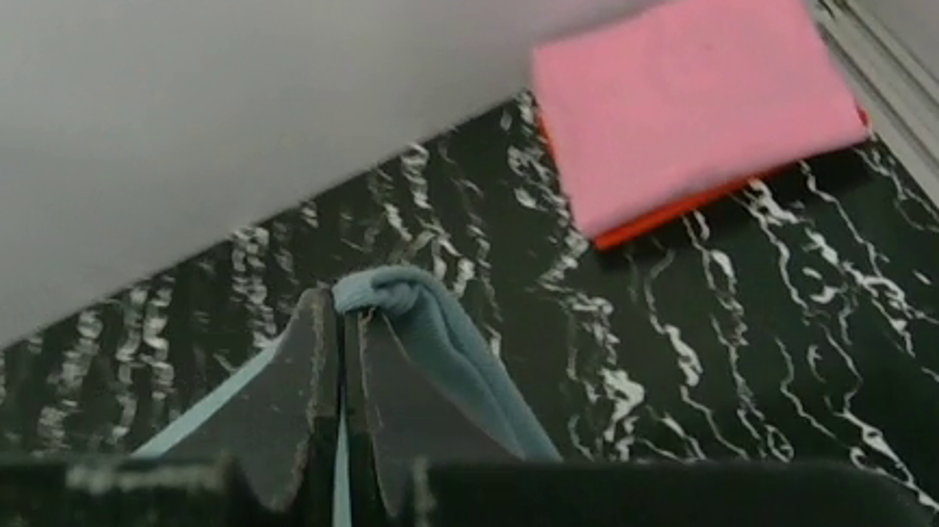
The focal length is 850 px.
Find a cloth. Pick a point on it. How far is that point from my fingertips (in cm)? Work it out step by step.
Where the fingertips would meet: pixel (341, 313), depth ≈ 14.9 cm
Cloth: pixel (673, 105), depth ≈ 72.1 cm
Ahead = object depth - fingertip depth = 72.1 - 14.9 = 57.2 cm
Right of the fingertips ≈ 27.6 cm
Down from the fingertips ≈ -10.2 cm
Distance = √(ahead² + right² + down²) = √(57.2² + 27.6² + (-10.2)²) = 64.3 cm
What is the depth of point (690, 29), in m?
0.751
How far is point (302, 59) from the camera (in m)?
0.822
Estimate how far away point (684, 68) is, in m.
0.737
